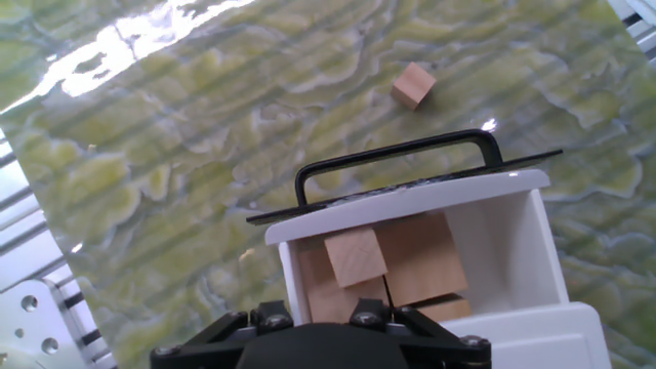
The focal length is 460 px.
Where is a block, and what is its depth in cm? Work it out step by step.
Location: (352, 246)
Edges: (347, 231), (363, 281)
Span in pixels = sqrt((363 - 347)^2 + (281 - 231)^2) = 52 px
True span ≈ 3.3 cm
Depth = focal length * true span / span in pixels = 460 * 3.3 / 52 = 29.2 cm
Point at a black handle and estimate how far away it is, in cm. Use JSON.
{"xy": [475, 136], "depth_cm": 33.2}
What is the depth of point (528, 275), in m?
0.325
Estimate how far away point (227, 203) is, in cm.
46.4
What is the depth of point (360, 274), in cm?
29.6
